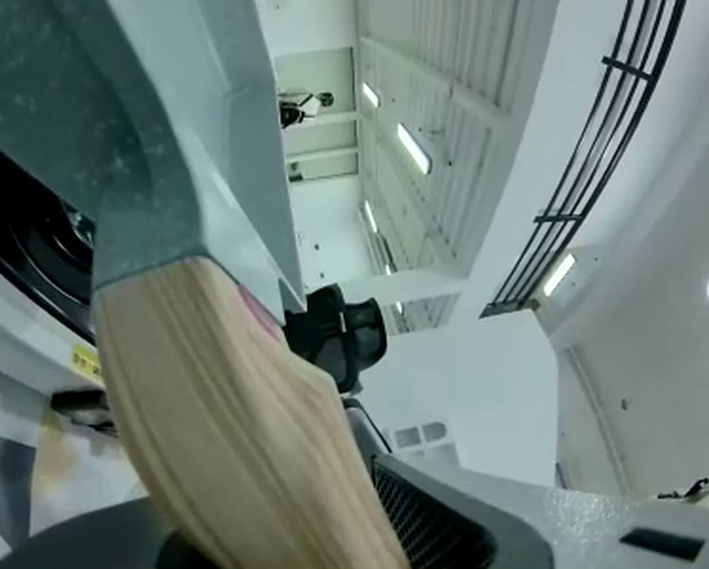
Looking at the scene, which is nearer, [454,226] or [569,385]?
[454,226]

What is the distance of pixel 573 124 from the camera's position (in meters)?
1.598

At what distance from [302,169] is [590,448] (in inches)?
351.21

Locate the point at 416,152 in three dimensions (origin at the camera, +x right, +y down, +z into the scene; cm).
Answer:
(75.1, -164.0, 339.9)

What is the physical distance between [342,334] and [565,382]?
6776 millimetres

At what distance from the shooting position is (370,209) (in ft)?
21.884

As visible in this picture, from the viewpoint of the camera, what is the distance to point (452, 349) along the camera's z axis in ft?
11.264

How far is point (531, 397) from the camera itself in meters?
3.096

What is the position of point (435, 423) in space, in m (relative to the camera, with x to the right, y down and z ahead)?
(0.899, 1.529, 2.863)

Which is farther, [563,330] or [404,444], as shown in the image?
[563,330]

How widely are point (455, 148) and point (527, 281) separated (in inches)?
74.96

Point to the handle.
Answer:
(241,448)

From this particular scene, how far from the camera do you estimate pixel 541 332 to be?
11.657ft

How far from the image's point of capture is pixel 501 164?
6.595 feet

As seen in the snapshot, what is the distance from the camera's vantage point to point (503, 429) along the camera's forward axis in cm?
290.8

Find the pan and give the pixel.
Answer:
(72, 10)

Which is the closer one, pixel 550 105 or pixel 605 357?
pixel 550 105

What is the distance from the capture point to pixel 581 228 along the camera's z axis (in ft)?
9.450

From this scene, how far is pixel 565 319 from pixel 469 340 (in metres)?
2.506
